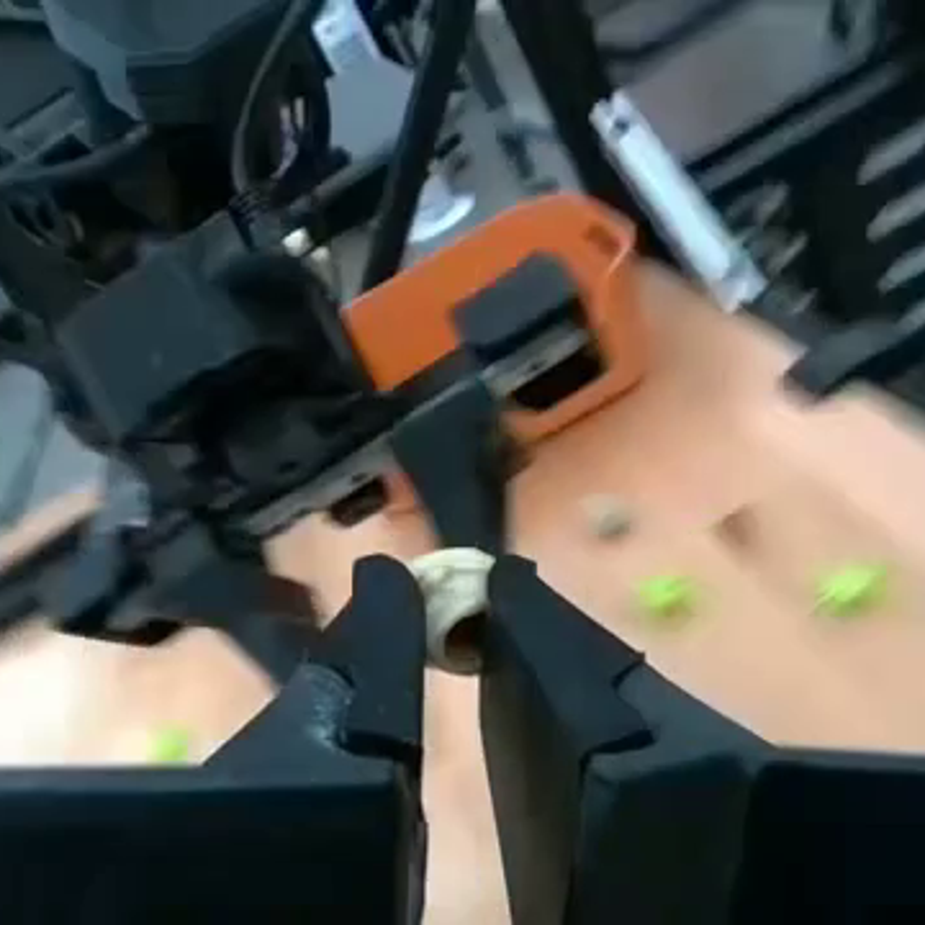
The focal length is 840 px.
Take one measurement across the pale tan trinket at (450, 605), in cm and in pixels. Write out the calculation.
Physical size: about 1.6 cm
Edges: (450, 548), (450, 671)
Apparent size = 671 - 548 = 123 px
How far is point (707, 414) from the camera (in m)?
0.42
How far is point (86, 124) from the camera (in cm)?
22.2
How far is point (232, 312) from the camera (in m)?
0.19
